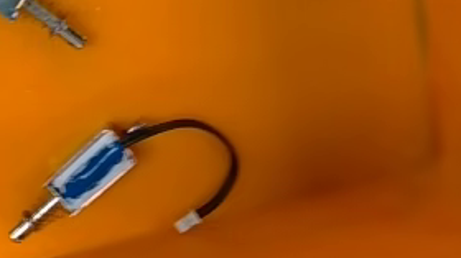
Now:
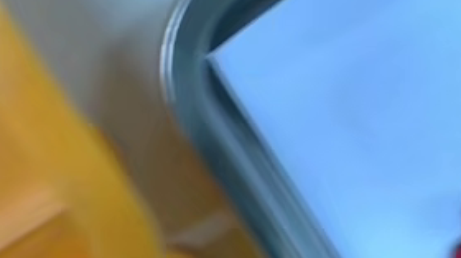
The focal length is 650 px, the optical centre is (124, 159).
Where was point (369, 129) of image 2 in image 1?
out of view
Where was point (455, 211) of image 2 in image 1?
out of view
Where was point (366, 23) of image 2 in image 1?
out of view
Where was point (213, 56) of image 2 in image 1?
out of view
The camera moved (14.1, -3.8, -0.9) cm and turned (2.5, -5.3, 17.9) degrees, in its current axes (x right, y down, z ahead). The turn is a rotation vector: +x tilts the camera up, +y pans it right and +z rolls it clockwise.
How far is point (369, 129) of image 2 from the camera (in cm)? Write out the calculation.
Same point in image 1: out of view, so can't triangulate
Depth by eye ≈ 22.7 cm
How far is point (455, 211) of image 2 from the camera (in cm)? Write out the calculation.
Same point in image 1: out of view, so can't triangulate
Depth by eye ≈ 23.8 cm
